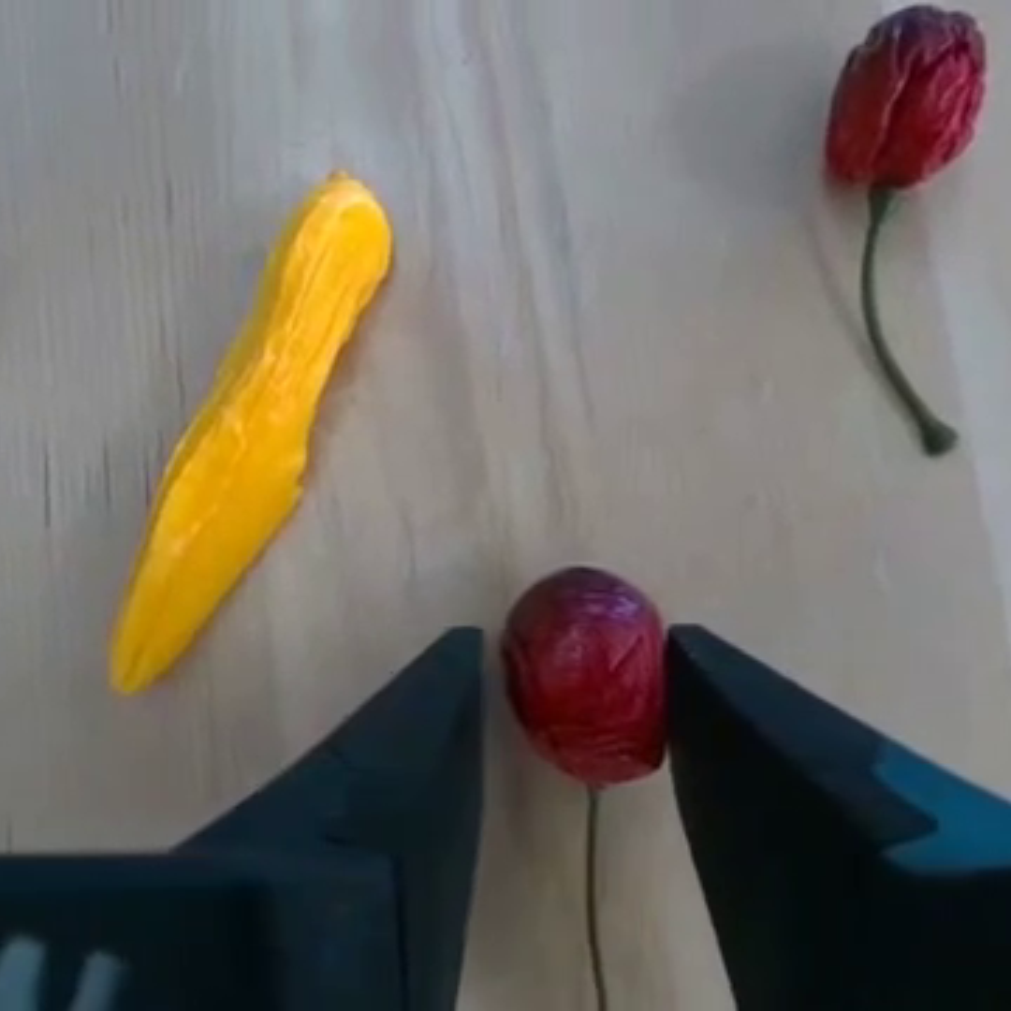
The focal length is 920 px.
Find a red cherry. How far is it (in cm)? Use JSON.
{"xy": [588, 669], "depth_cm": 9.6}
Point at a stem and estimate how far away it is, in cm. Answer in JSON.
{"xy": [591, 855], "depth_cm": 10.7}
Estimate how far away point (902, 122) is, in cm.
10.6
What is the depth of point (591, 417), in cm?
11.4
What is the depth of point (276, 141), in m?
0.120
